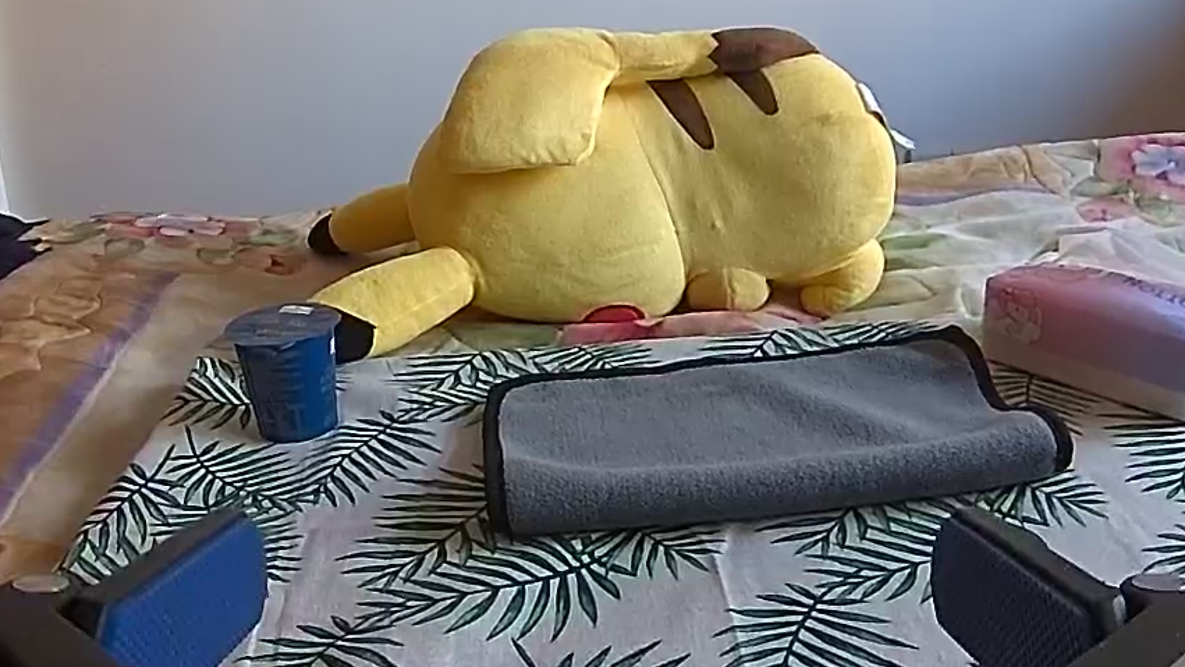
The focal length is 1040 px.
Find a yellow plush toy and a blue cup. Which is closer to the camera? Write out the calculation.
Yellow plush toy: at (652, 190), depth ≈ 76.4 cm
Blue cup: at (287, 379), depth ≈ 55.3 cm
Depths: 55.3 < 76.4
Closer to the camera: blue cup
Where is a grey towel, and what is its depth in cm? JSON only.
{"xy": [765, 435], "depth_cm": 53.3}
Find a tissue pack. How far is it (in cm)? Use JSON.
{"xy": [1111, 337], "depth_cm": 55.2}
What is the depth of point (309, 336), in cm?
55.7
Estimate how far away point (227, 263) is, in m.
0.905
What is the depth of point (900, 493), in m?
0.474
